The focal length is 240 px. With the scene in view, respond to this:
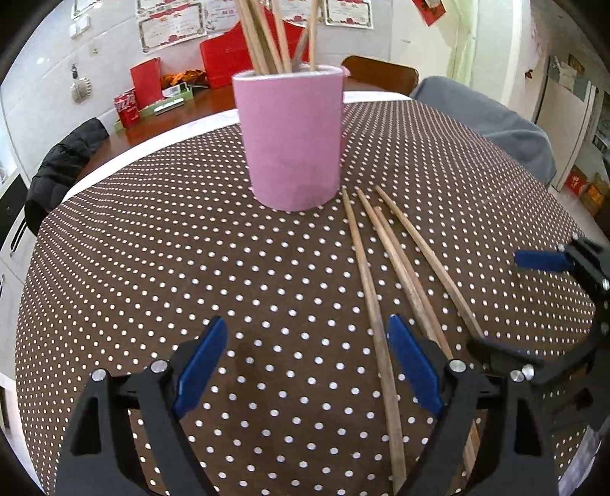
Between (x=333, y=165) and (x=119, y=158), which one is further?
(x=119, y=158)

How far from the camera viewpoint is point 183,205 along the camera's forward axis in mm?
203

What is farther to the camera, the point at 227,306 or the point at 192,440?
the point at 227,306

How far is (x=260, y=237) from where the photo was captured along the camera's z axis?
0.172 meters

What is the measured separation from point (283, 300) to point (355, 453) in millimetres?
99

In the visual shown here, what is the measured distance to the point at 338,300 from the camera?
0.461 ft

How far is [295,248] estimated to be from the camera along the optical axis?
6.50 inches

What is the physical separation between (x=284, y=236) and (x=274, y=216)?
24 mm

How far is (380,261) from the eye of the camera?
0.516 feet

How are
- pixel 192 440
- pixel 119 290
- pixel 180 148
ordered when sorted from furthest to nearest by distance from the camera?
1. pixel 180 148
2. pixel 119 290
3. pixel 192 440

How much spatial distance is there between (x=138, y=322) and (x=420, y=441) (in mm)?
191

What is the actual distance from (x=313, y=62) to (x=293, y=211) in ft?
0.429

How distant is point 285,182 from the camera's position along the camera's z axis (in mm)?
169

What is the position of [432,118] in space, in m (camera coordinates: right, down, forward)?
(0.252, -0.272, 0.361)

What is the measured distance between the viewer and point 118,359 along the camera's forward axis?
11.0 centimetres

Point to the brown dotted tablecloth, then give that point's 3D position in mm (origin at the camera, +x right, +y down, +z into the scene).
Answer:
(153, 267), at (-120, 10, 155)

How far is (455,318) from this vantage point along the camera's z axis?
0.128 metres

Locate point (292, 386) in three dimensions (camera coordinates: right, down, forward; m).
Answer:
(-0.008, 0.069, 0.109)
